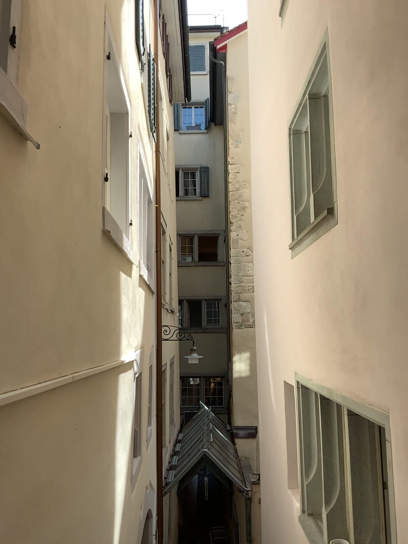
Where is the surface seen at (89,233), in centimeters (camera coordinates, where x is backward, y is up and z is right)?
(-266, 22, -68)

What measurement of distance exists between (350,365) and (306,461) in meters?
2.20

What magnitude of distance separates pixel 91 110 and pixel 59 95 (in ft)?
1.85

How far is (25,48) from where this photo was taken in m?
1.73

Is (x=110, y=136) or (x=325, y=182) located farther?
(x=110, y=136)

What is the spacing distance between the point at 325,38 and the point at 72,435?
3108 mm

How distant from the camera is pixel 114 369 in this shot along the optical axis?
11.1ft

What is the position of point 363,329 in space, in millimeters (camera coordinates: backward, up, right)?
(-2623, -341, 918)

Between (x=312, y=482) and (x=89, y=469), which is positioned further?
(x=312, y=482)

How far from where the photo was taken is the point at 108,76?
4.25m

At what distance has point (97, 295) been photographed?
9.52 ft

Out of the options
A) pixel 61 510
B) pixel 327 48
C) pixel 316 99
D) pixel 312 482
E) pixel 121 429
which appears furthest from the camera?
pixel 312 482

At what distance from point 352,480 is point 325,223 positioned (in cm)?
182

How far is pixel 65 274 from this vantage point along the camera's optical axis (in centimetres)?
219

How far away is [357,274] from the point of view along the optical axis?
108 inches

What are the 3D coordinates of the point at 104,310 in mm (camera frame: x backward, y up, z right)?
(-3090, -272, -687)

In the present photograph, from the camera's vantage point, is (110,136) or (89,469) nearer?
(89,469)

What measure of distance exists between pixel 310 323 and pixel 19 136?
9.69ft

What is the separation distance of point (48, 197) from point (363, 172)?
172 cm

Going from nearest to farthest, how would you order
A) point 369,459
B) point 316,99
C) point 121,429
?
point 369,459, point 121,429, point 316,99

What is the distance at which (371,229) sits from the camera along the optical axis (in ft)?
8.18

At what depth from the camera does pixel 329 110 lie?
10.6 ft

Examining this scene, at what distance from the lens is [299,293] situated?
4.37 metres
